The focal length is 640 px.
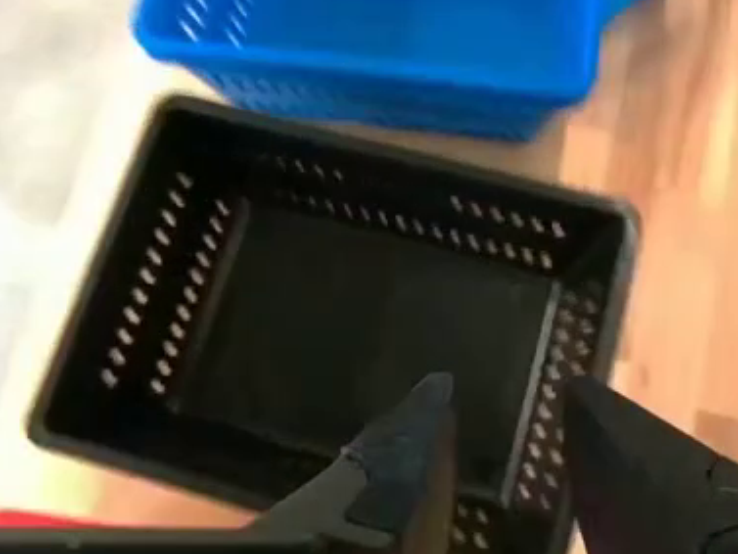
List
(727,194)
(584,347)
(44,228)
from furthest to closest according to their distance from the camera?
(44,228) > (727,194) > (584,347)

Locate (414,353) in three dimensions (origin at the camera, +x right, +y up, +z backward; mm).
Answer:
(17, -28, -231)

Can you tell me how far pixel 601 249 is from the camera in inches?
7.54

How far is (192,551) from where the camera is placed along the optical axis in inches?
1.39

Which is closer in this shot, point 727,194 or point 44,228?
point 727,194

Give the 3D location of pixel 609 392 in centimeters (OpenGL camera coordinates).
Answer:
(3.6, -1.8, -9.2)

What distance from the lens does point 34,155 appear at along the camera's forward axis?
4.772 ft

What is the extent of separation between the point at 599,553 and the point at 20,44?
1.75 meters

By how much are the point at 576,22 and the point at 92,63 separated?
148.9 cm

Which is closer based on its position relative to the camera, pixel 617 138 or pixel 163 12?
pixel 163 12

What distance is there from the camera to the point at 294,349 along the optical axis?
0.24 meters

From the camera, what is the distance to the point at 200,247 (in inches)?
9.33

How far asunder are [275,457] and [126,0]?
1.56m

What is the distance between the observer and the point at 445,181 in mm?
196

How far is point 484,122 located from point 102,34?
149.8 cm

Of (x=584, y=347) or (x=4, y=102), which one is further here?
(x=4, y=102)

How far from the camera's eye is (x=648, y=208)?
0.39 metres

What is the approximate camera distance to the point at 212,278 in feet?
0.80

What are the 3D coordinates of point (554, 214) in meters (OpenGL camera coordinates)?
(0.058, 0.019, -0.191)

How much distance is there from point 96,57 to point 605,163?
4.539 ft

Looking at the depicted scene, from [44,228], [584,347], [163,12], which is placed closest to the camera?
[584,347]

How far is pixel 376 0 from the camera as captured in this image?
276mm

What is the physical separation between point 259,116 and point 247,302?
71mm
